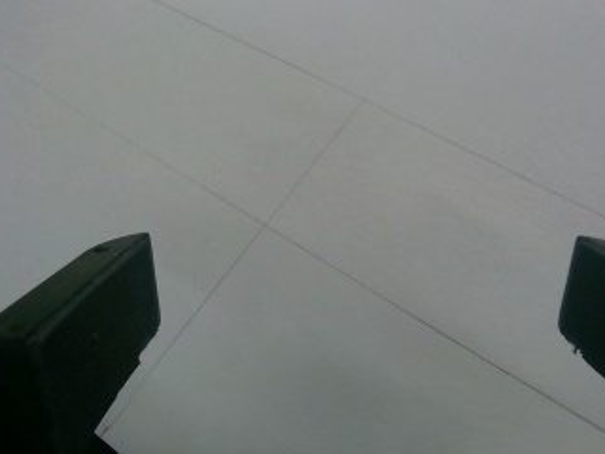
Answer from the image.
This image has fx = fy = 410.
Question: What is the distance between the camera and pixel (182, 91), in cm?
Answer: About 23.7 centimeters.

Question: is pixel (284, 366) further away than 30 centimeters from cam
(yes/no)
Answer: No.

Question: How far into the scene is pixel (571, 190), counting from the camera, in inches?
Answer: About 7.9 inches.

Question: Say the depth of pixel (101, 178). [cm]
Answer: About 21.5 centimeters.

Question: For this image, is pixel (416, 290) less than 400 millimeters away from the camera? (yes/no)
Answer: Yes.

